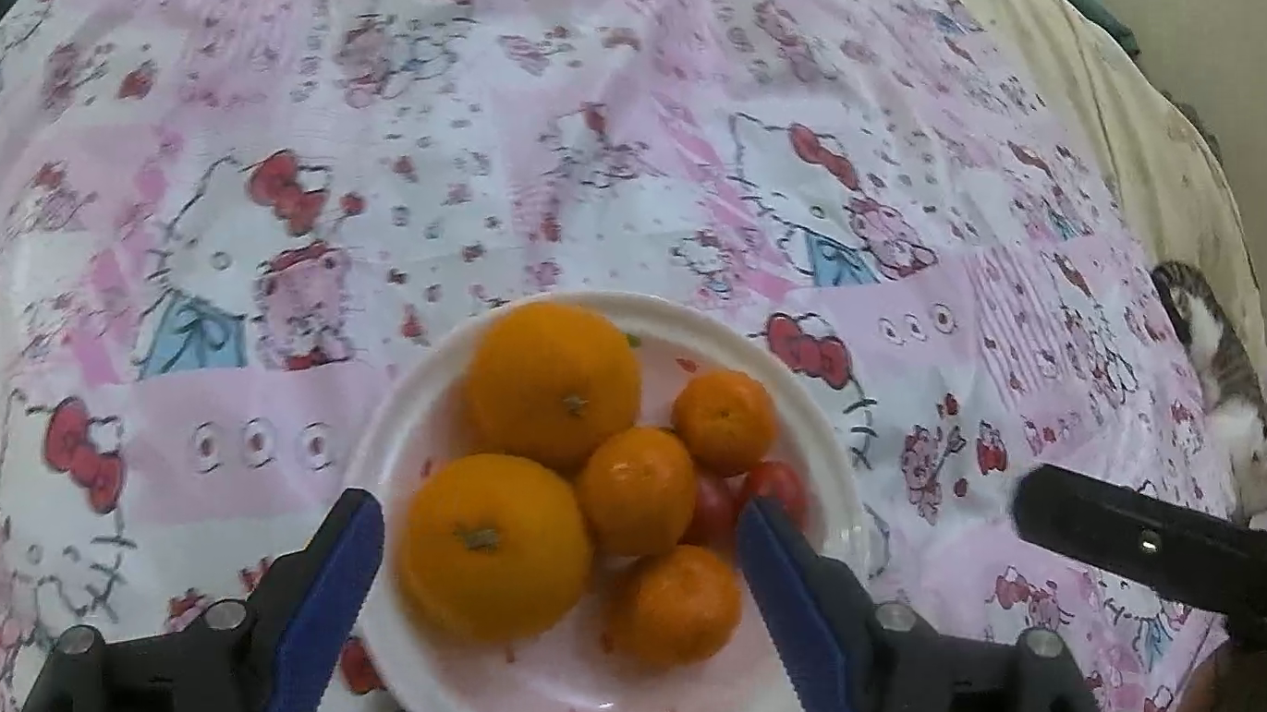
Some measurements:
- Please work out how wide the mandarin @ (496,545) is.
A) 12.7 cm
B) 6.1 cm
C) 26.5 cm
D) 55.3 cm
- B
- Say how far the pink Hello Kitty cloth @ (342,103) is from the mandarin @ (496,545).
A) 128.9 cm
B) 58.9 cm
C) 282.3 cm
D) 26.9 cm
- D
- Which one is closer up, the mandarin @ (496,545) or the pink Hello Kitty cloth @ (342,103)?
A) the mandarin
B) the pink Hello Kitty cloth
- A
